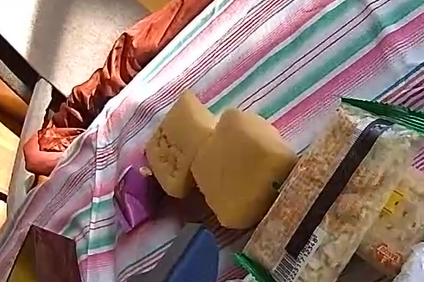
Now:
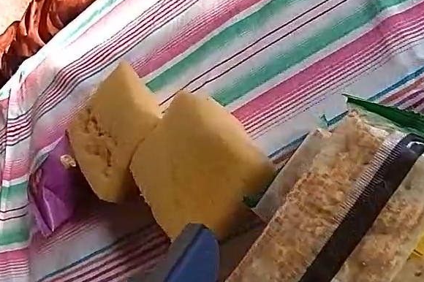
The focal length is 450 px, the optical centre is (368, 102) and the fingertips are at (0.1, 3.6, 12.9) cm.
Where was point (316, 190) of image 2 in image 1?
[311, 165]
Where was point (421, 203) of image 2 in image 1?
[381, 168]
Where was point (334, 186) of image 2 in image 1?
[323, 161]
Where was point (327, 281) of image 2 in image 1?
[313, 229]
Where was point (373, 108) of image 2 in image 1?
[359, 104]
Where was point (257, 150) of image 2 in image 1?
[287, 148]
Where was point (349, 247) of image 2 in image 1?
[329, 203]
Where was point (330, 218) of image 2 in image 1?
[318, 184]
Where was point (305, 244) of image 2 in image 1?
[301, 204]
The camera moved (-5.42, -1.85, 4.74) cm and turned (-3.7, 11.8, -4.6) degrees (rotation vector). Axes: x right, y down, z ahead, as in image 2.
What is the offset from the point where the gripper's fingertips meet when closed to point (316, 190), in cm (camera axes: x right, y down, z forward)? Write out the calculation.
Match in image 1: (311, 165)
Lens distortion: small
With the camera's turn undone = (311, 165) rotated by (3.7, -11.8, 4.6) degrees = (210, 129)
Shift in x = 210 − 316 = -106 px
Pixels from centre = 210 − 368 = -158 px
Depth = (focal length × move right − pixels from centre × move ahead) / shift = (450 × (-5.42) − (-158) × 4.74) / (-106) = (-2439 − (-748.92)) / (-106) = -1690.08 / (-106) = 15.9 cm
Right of the camera = (x − centre x) × depth / focal length = (316 − 368) × 15.9 / 450 = -1.8 cm
Down from the camera = (y − centre y) × depth / focal length = (190 − 102) × 15.9 / 450 = 3.1 cm
Offset = (right, down, depth) − fingertips = (-1.8, 3.1, 15.9) − (0.1, 3.6, 12.9) = (-1.9, -0.5, 3.0) cm
Is that point where the fingertips would close? no
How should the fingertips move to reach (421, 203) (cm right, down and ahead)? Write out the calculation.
Match in image 1: (381, 168)
Lens distortion: small
With the camera's turn undone = (381, 168) rotated by (3.7, -11.8, 4.6) degrees = (284, 136)
Shift in x = 284 − 421 = -137 px
Pixels from centre = 284 − 368 = -84 px
Depth = (focal length × move right − pixels from centre × move ahead) / shift = (450 × (-5.42) − (-84) × 4.74) / (-137) = (-2439 − (-398.16)) / (-137) = -2040.84 / (-137) = 14.9 cm
Right of the camera = (x − centre x) × depth / focal length = (421 − 368) × 14.9 / 450 = 1.8 cm
Down from the camera = (y − centre y) × depth / focal length = (203 − 102) × 14.9 / 450 = 3.3 cm
Offset = (right, down, depth) − fingertips = (1.8, 3.3, 14.9) − (0.1, 3.6, 12.9) = (1.7, -0.3, 2.0) cm
Is that point where the fingertips would close? no
